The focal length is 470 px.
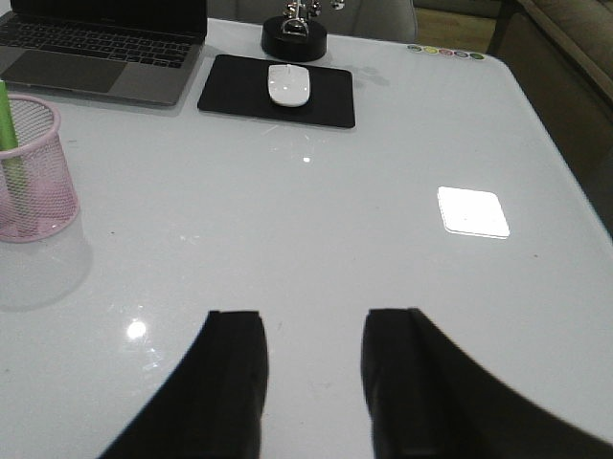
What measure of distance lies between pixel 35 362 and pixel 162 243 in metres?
0.14

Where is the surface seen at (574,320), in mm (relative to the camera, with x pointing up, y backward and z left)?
(-93, -434, -247)

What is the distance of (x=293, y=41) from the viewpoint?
2.366 feet

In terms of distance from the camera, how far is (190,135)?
56.9cm

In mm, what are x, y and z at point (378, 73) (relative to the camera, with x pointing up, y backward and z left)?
(229, -743, -118)

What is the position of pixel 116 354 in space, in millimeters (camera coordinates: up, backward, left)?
(-103, -358, 141)

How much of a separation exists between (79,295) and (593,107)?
1149 millimetres

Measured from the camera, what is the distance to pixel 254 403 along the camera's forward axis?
0.268ft

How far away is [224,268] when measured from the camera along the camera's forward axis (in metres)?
0.43

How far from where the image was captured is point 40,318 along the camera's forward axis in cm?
37.2

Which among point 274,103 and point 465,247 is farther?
point 274,103

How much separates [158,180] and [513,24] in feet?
4.63

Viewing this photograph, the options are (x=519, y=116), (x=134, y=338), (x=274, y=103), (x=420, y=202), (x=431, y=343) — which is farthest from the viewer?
(x=519, y=116)

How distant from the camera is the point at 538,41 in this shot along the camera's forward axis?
53.31 inches

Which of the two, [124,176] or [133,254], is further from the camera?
[124,176]

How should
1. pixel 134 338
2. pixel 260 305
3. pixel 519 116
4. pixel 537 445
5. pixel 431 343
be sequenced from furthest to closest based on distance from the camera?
1. pixel 519 116
2. pixel 260 305
3. pixel 134 338
4. pixel 431 343
5. pixel 537 445

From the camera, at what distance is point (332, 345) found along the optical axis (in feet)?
1.26

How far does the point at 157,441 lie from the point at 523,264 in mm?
475

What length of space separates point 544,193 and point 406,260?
0.738 feet

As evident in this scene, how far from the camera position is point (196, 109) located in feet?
2.00

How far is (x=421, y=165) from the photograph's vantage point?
58.0 centimetres

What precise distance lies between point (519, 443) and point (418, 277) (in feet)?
1.29
